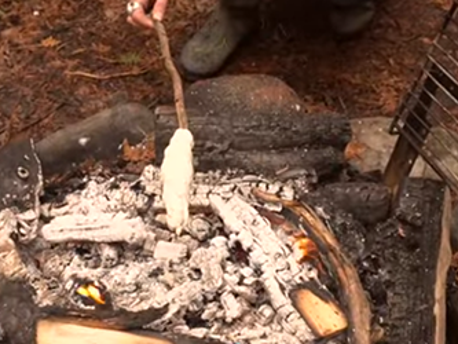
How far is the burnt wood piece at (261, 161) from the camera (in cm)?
172.6
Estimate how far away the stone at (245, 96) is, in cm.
227.1
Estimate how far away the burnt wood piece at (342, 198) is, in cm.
167.5
